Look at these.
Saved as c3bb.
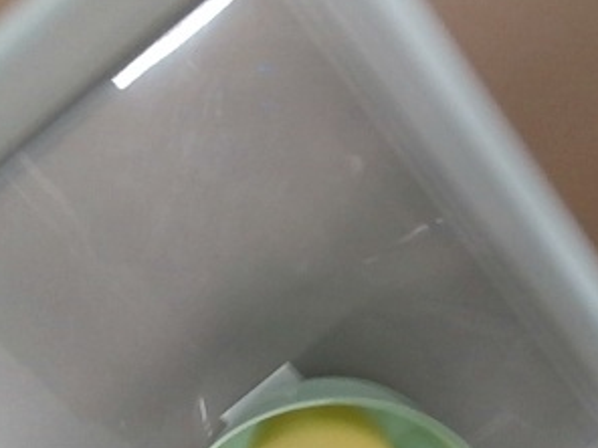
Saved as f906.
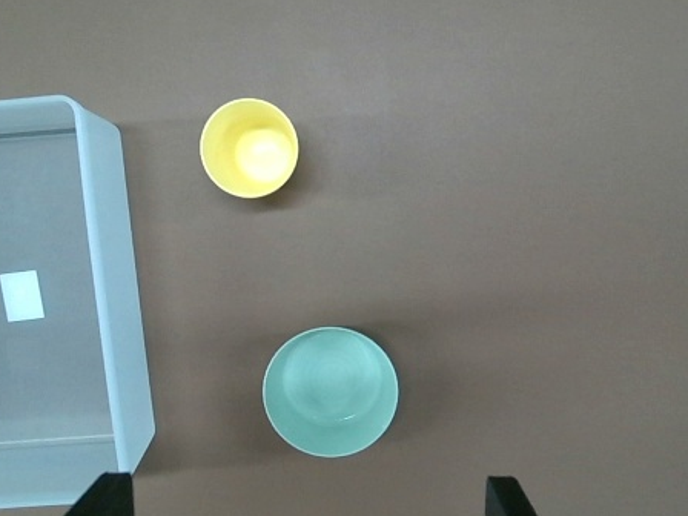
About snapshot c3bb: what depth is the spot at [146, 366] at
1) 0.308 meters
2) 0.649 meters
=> 1)
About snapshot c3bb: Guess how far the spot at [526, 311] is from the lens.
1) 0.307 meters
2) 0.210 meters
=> 1)
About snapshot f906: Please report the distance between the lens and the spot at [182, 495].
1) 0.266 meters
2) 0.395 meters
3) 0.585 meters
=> 3)
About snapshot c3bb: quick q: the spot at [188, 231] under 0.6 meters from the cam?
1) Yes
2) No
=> 1)
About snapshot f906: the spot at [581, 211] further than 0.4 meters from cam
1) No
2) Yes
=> 2)
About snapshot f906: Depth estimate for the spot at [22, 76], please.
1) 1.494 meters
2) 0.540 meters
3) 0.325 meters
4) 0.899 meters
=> 2)
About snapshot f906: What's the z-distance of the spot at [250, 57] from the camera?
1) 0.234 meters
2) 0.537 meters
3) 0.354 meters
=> 2)
